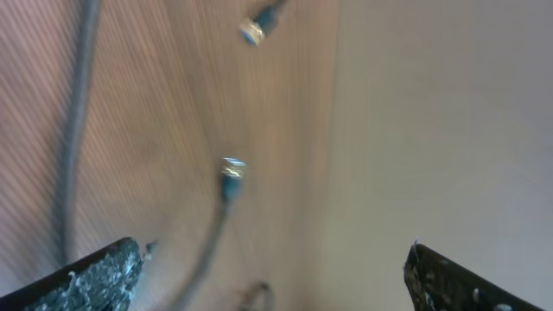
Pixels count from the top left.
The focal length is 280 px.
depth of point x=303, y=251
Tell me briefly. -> Point x=303, y=251 sits about 44.2 centimetres away.
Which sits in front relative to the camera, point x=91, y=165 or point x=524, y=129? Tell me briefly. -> Point x=91, y=165 is closer.
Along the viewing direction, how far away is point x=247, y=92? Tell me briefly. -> About 22.2 centimetres from the camera.
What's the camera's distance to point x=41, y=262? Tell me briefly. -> Estimated at 12.6 centimetres.
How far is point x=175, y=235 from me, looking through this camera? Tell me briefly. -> It's about 19.4 centimetres away.
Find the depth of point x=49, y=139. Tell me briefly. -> Looks like 11.7 centimetres.
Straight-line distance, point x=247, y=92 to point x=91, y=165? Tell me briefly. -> Straight line: 12.3 centimetres.
